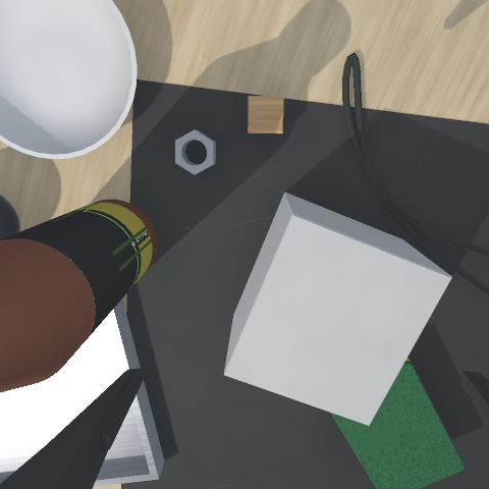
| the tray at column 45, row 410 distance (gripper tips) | 30.6 cm |
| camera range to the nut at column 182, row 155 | 27.0 cm |
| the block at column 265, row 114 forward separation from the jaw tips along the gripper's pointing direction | 16.4 cm |
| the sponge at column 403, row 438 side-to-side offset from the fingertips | Right 9.5 cm |
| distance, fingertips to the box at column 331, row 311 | 10.8 cm |
